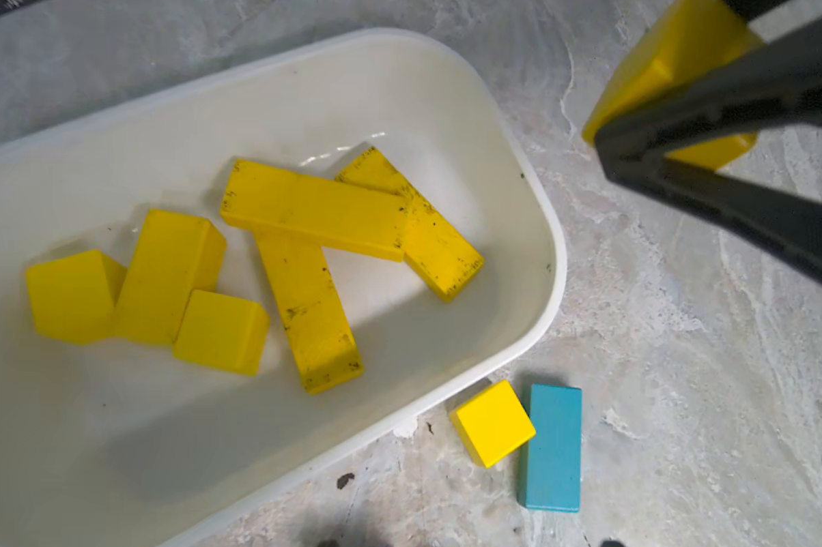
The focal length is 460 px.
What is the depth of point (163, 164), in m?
0.22
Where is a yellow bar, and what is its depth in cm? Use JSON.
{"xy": [343, 216], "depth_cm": 23.3}
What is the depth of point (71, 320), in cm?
20.2
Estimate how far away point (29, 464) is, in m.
0.18
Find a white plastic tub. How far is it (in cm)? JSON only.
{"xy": [102, 452], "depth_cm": 21.5}
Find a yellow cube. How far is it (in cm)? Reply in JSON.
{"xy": [224, 324], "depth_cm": 21.1}
